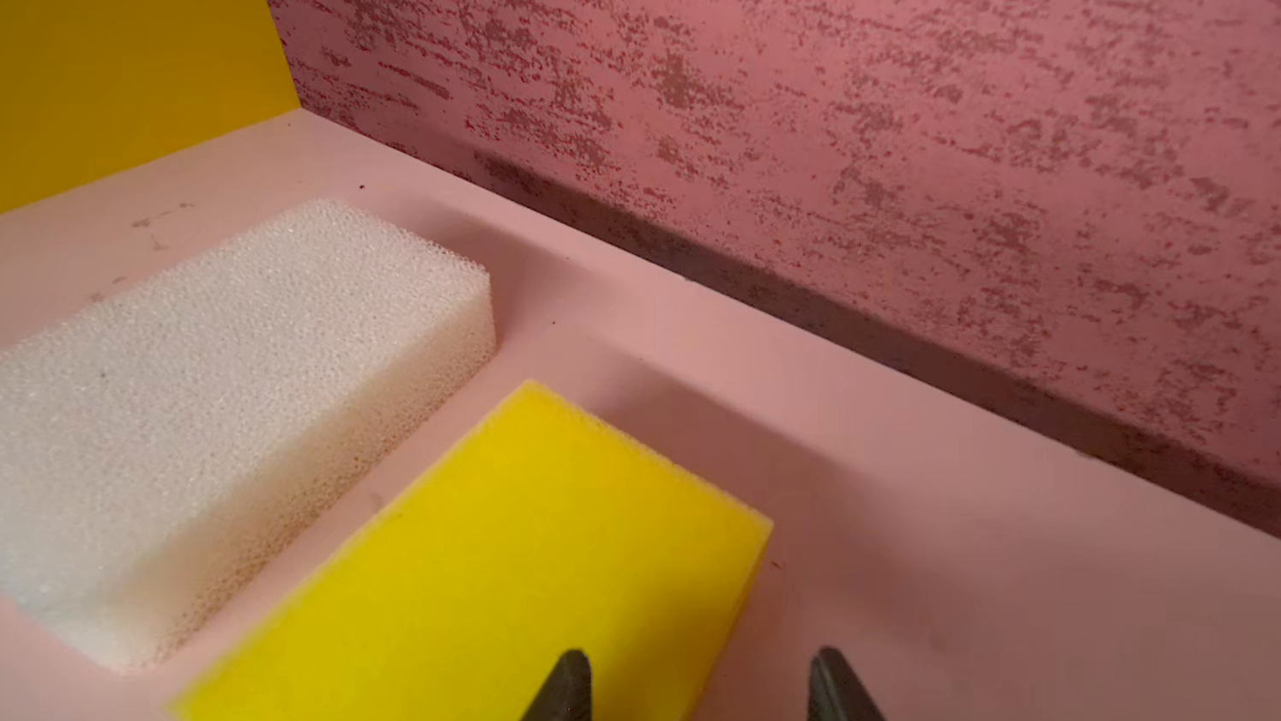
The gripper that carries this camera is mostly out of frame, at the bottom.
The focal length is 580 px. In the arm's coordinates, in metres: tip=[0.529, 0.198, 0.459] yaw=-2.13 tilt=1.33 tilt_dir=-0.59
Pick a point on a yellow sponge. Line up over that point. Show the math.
Yellow sponge: at (553, 545)
Spot straight below the gripper: (673, 719)
Error right in the picture ≈ -0.025 m
Error up in the picture ≈ 0.029 m
Picture right, in the arm's axes = (cos(yaw), sin(yaw)) = (cos(-2.13), sin(-2.13)) = (-0.531, -0.848)
Picture up, in the arm's axes = (-sin(yaw), cos(yaw)) = (0.848, -0.531)
Move = error right × picture right + error up × picture up = -0.025 × (-0.531, -0.848) + 0.029 × (0.848, -0.531) = (0.038, 0.006) m
Goal = tip + move = (0.529, 0.198) + (0.038, 0.006) = (0.567, 0.204) m
Length of the move = √(0.038² + 0.006²) = 0.038 m
Lined up before moving (within 0.02 m)? 0.038 ≥ 0.02, so no
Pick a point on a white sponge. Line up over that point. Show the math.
White sponge: at (118, 463)
Spot straight below the gripper: (673, 719)
Error right in the picture ≈ -0.113 m
Error up in the picture ≈ 0.038 m
Picture right, in the arm's axes = (cos(yaw), sin(yaw)) = (cos(-2.13), sin(-2.13)) = (-0.531, -0.848)
Picture up, in the arm's axes = (-sin(yaw), cos(yaw)) = (0.848, -0.531)
Move = error right × picture right + error up × picture up = -0.113 × (-0.531, -0.848) + 0.038 × (0.848, -0.531) = (0.092, 0.076) m
Goal = tip + move = (0.529, 0.198) + (0.092, 0.076) = (0.621, 0.274) m
Length of the move = √(0.092² + 0.076²) = 0.119 m
Lined up before moving (within 0.02 m)? 0.119 ≥ 0.02, so no
